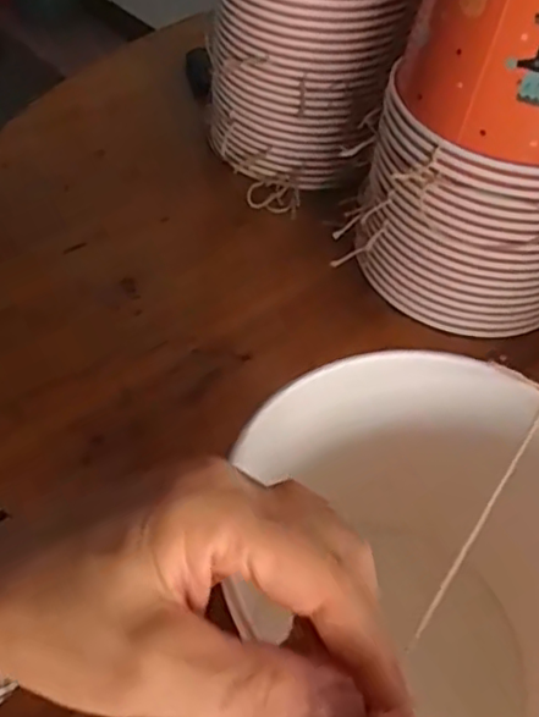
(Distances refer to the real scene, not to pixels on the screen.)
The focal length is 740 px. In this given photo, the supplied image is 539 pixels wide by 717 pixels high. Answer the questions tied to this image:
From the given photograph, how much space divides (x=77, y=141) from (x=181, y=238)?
15.6cm

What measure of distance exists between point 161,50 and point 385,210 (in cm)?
37.5

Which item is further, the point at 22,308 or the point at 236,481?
the point at 22,308

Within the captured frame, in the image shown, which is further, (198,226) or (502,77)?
(198,226)

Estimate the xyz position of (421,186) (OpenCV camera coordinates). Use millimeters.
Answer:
(94, -107, 454)

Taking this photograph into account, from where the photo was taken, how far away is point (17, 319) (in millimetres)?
494

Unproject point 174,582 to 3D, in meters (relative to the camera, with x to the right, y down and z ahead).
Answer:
(-0.024, 0.056, 0.194)

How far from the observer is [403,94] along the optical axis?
1.491ft

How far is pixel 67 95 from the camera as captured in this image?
26.81 inches

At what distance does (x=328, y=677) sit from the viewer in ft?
0.651

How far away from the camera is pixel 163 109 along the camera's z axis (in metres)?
0.672

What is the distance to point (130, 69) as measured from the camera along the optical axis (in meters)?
0.724

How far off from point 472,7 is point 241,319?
24.3 cm

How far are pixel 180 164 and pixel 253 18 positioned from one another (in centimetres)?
14.3

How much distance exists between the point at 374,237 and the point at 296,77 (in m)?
0.143

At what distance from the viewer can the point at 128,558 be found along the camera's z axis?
0.629 feet

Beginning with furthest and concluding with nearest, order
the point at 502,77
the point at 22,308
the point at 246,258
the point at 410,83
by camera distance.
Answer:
the point at 246,258, the point at 22,308, the point at 410,83, the point at 502,77

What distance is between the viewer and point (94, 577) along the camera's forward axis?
19.2 cm

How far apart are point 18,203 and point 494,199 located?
1.235 ft

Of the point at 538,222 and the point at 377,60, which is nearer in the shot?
the point at 538,222

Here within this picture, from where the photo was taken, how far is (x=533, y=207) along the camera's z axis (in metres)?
0.445

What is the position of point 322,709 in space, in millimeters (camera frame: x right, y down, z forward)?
(13, 88, 197)

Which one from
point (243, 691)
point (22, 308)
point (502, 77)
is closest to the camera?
point (243, 691)
